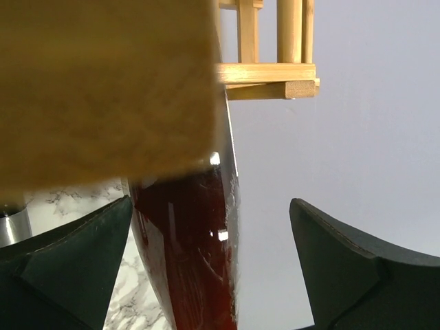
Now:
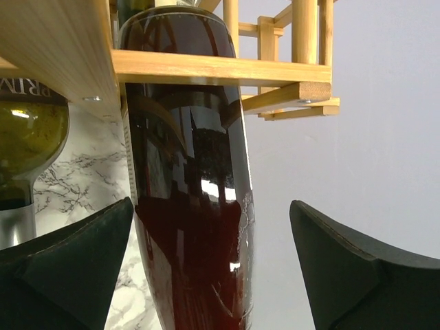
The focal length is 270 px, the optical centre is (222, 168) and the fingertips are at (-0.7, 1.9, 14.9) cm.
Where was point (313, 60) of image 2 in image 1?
[297, 57]
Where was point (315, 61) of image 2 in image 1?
[299, 58]
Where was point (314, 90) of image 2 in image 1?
[299, 89]
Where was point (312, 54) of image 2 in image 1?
[297, 52]
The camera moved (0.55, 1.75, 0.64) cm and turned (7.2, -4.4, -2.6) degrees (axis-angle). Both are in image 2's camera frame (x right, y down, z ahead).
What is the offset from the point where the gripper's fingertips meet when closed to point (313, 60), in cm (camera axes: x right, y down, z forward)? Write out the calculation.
Same point in image 1: (297, 57)
Lens distortion: small
With the camera's turn undone = (297, 57) rotated by (-7.2, 4.4, 2.6) degrees = (320, 97)
Parallax in y = 97 - 60 = 37 px
Pixels from centre = 97 - 168 = -71 px
Depth = (focal length × move down - pixels from centre × move ahead) / parallax = (270 × 1.75 - (-71) × 0.64) / 37 = (472.5 - (-45.44)) / 37 = 517.94 / 37 = 14.0 cm
Right of the camera = (x - centre x) × depth / focal length = (313 - 222) × 14.0 / 270 = 4.7 cm
Down from the camera = (y - centre y) × depth / focal length = (60 - 168) × 14.0 / 270 = -5.6 cm
From the fingertips = (right, down, depth) - fingertips = (4.7, -5.6, 14.0) - (-0.7, 1.9, 14.9) = (5.4, -7.5, -0.9) cm
Is that point where the fingertips would close? no
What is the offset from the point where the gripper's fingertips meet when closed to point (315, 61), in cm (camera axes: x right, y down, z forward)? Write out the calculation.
Same point in image 1: (299, 58)
Lens distortion: small
With the camera's turn undone = (299, 58) rotated by (-7.2, 4.4, 2.6) degrees = (322, 98)
Parallax in y = 98 - 61 = 37 px
Pixels from centre = 98 - 168 = -70 px
Depth = (focal length × move down - pixels from centre × move ahead) / parallax = (270 × 1.75 - (-70) × 0.64) / 37 = (472.5 - (-44.8)) / 37 = 517.3 / 37 = 14.0 cm
Right of the camera = (x - centre x) × depth / focal length = (315 - 222) × 14.0 / 270 = 4.8 cm
Down from the camera = (y - centre y) × depth / focal length = (61 - 168) × 14.0 / 270 = -5.5 cm
From the fingertips = (right, down, depth) - fingertips = (4.8, -5.5, 14.0) - (-0.7, 1.9, 14.9) = (5.5, -7.4, -0.9) cm
Is that point where the fingertips would close? no
